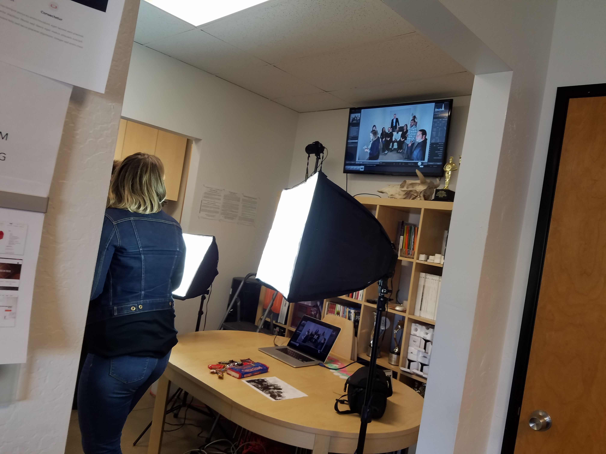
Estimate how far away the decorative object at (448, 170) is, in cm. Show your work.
Edges: (452, 156), (439, 201)
True span ≈ 29.9 cm
Apparent span = √((452 - 439)² + (201 - 156)²) = 47 px
Focal length ≈ 460 px
Depth = focal length · true span / apparent span = 460 · 29.9 / 47 = 292.6 cm
